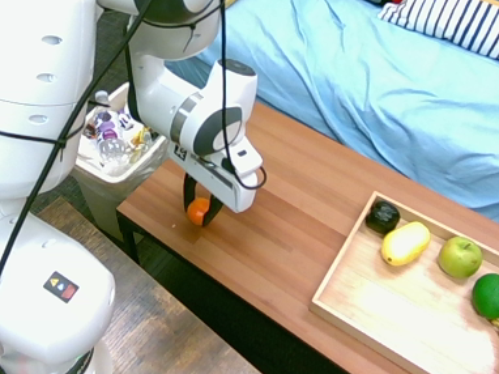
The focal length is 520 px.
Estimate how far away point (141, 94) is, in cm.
82.7
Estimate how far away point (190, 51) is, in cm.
63.6
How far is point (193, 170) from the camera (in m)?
0.997
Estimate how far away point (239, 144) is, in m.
0.923
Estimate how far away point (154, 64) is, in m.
0.777
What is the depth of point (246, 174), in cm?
91.6
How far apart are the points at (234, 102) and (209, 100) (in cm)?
4.7
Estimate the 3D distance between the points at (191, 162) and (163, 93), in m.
0.216
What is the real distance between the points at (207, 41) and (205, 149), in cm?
23.2
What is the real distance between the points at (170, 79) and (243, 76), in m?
0.119
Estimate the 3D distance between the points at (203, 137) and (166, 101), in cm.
8.5
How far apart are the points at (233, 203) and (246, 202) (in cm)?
2.4
